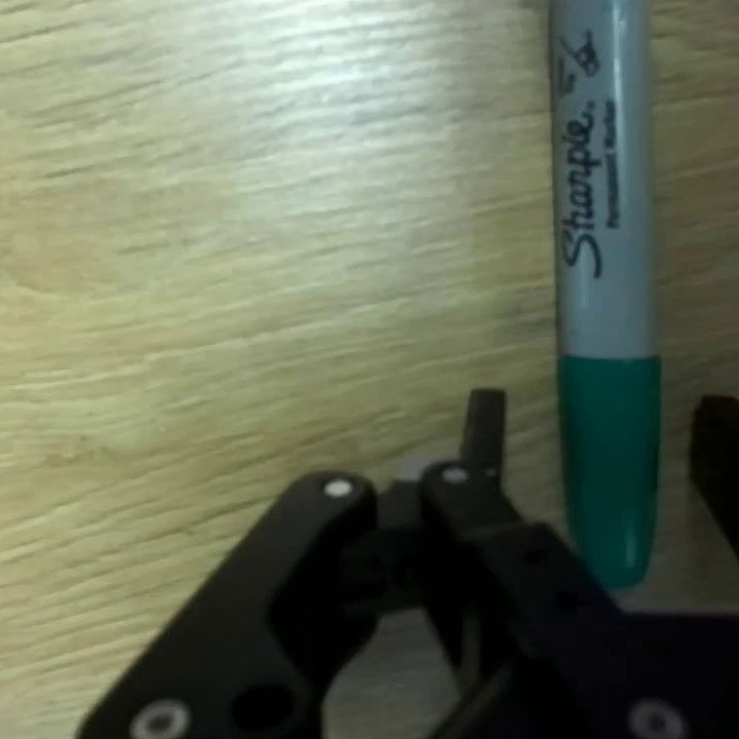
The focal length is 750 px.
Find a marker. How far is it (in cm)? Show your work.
Location: (621, 432)
Edges: (558, 294), (655, 292)
Size in the image = √((655 - 558)² + (294 - 292)²) = 97 px
Actual size ≈ 2.0 cm
Distance from the camera = focal length × actual size / size in the image = 750 × 2.0 / 97 = 15.5 cm
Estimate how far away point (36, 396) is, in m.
0.161
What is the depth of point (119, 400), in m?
0.162
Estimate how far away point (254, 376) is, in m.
0.163
